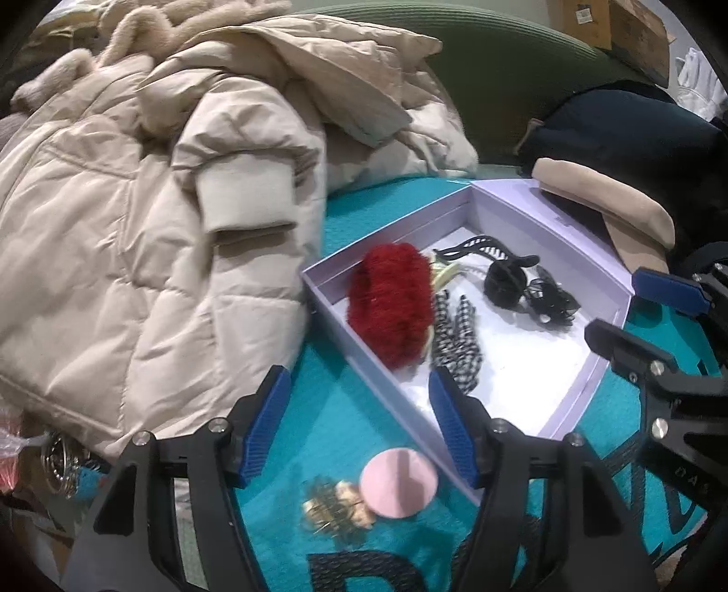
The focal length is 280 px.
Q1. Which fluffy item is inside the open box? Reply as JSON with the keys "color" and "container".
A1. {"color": "red", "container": "open box"}

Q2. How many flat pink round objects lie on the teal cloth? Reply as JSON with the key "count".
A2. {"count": 1}

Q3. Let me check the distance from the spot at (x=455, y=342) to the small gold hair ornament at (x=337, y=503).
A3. 0.149 m

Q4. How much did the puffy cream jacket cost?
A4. The photo can't tell.

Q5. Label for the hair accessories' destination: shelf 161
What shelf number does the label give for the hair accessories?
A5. Shelf 161

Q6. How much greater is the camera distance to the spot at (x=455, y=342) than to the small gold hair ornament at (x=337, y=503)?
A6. 0.070 m

